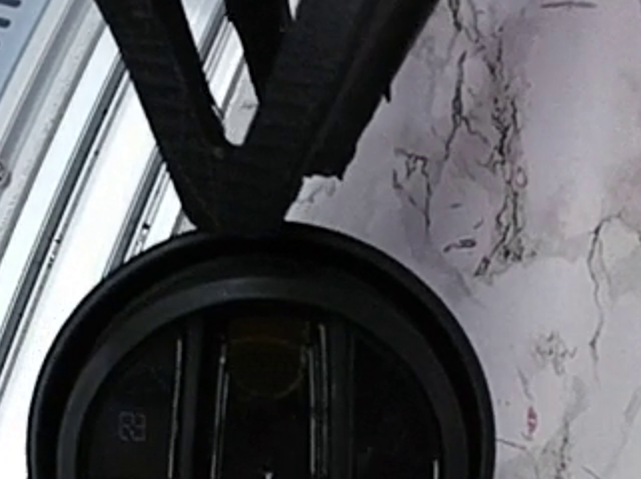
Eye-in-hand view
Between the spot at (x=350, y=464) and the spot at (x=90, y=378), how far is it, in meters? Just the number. 0.051
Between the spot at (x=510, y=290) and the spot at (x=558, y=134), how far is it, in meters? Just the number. 0.068
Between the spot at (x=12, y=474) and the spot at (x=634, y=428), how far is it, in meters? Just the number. 0.235
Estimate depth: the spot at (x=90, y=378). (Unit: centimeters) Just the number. 11.9
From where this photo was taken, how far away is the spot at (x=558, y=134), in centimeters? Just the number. 26.7
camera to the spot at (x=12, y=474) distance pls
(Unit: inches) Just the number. 8.7
